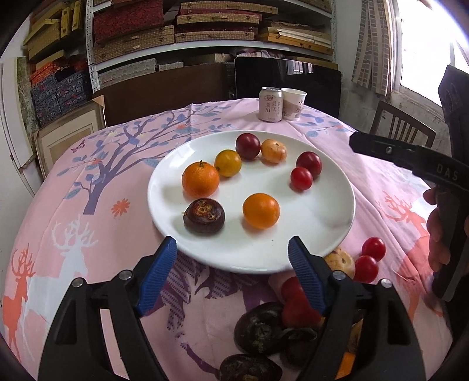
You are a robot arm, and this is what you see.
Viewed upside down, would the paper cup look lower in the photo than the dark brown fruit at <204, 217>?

yes

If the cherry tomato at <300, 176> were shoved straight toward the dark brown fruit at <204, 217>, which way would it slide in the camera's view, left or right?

left

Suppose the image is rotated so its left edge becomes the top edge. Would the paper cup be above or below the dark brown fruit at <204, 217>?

below

